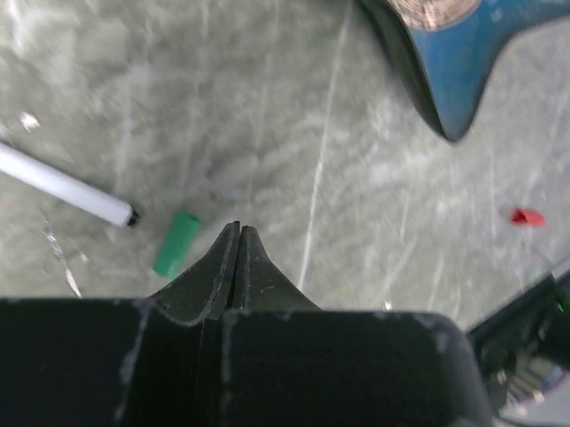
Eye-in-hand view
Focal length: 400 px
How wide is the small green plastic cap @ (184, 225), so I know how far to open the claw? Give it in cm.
1.2 cm
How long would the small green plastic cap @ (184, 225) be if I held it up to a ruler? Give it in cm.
3.1 cm
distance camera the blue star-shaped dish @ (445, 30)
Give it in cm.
21.8 cm
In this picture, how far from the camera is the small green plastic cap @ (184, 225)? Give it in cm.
18.5 cm
